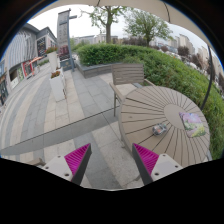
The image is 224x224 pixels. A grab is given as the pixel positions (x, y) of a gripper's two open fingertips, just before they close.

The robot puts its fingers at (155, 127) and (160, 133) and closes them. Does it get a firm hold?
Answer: No

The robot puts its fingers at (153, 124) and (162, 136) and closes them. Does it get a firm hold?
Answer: Yes

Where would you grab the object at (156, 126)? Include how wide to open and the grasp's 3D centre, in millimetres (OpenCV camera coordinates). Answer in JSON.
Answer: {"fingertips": [[155, 124], [163, 134]], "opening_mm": 79, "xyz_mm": [251, 95, 412]}

